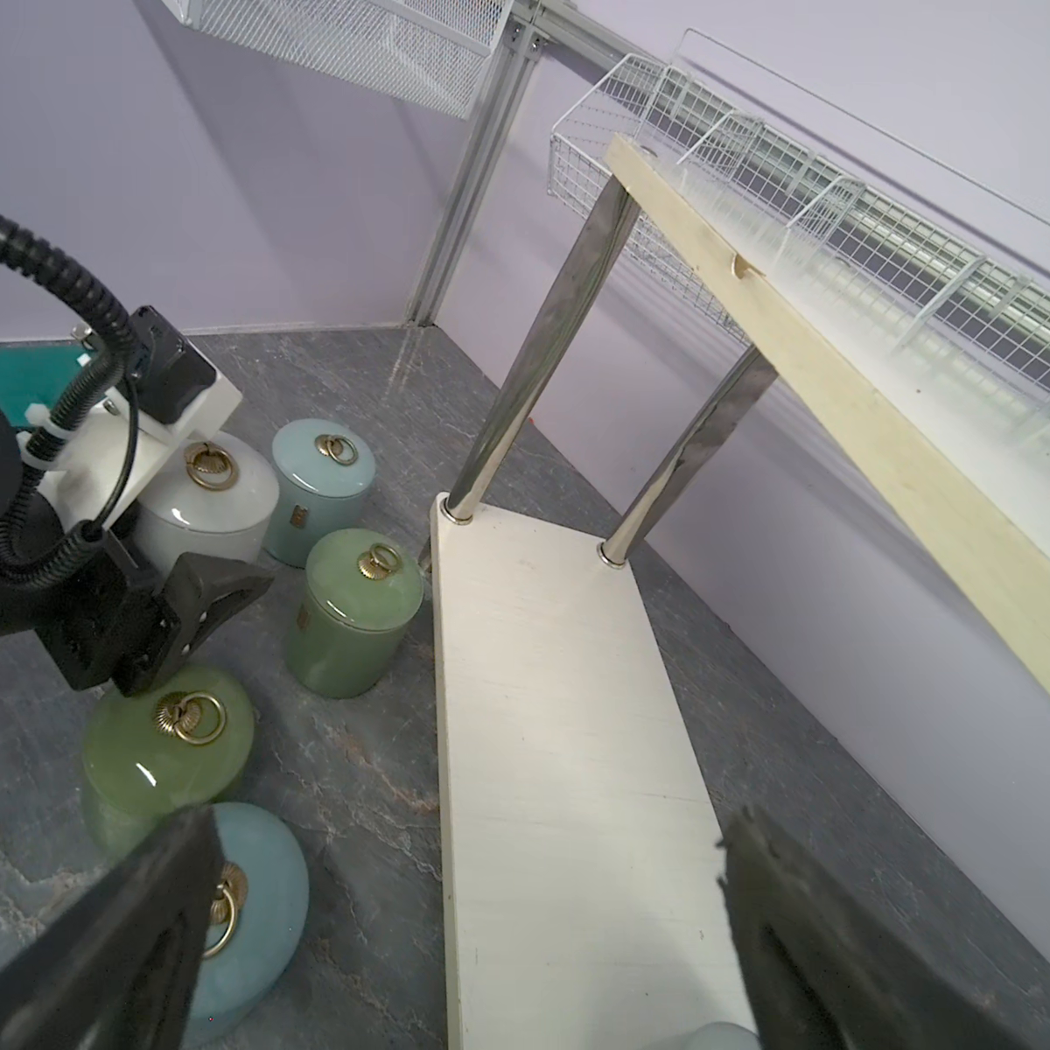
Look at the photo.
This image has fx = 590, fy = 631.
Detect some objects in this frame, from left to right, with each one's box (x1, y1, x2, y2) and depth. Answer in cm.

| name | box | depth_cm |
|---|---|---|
| blue ceramic jar | [182, 802, 309, 1047] | 24.3 |
| blue ceramic jar | [264, 419, 375, 567] | 43.5 |
| green ceramic jar | [285, 528, 424, 698] | 37.7 |
| white wooden shelf | [430, 500, 753, 1050] | 34.8 |

